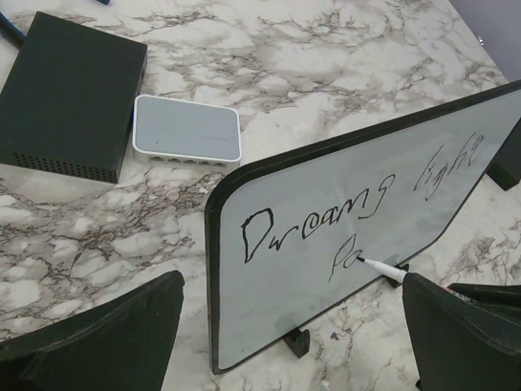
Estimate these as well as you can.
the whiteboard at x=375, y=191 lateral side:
Right
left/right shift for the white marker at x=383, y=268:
Right: 2.6 in
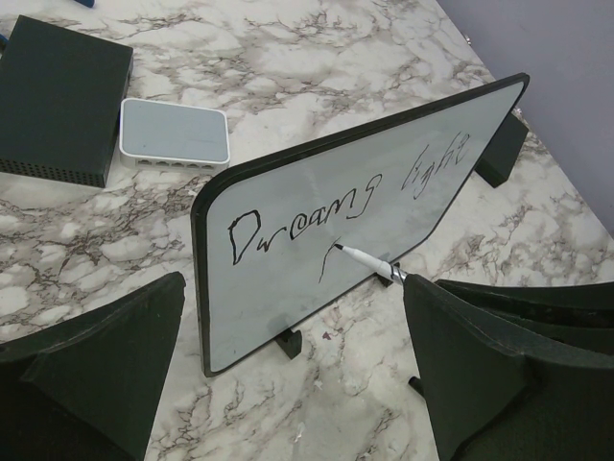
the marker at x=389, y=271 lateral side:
Right
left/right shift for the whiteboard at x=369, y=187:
Right: 1.8 in
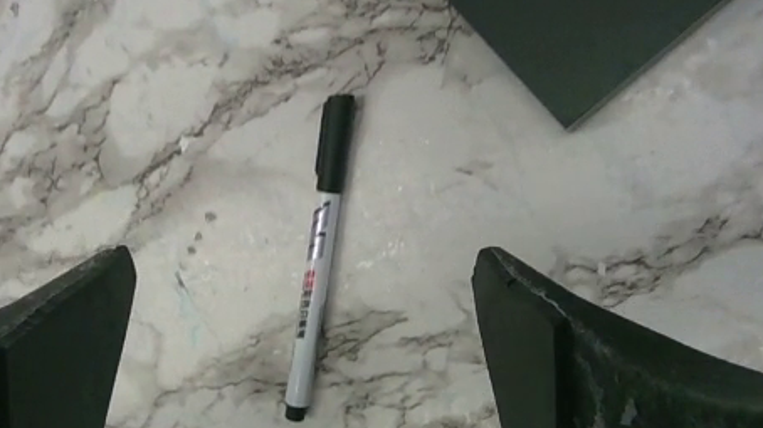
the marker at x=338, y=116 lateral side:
Right
